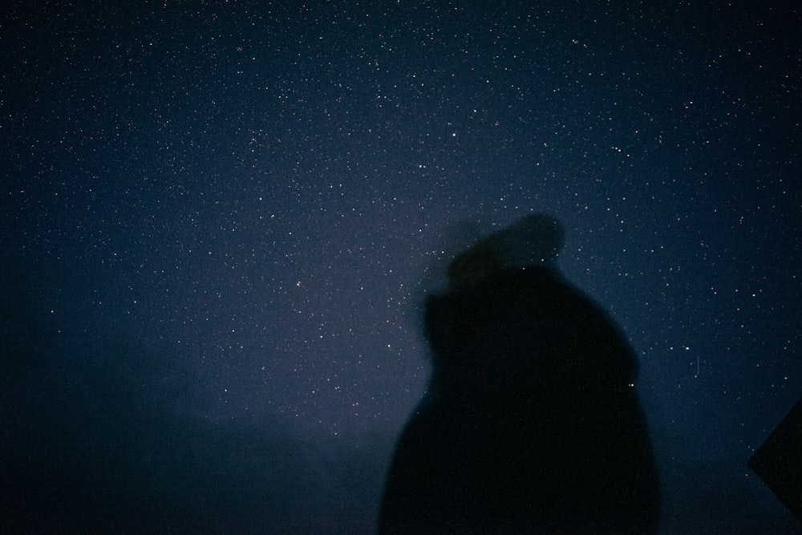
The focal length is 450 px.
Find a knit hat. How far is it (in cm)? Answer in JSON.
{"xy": [510, 249], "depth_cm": 84.1}
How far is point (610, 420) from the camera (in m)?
0.79
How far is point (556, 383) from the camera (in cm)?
85.2
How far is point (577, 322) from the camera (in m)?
0.80
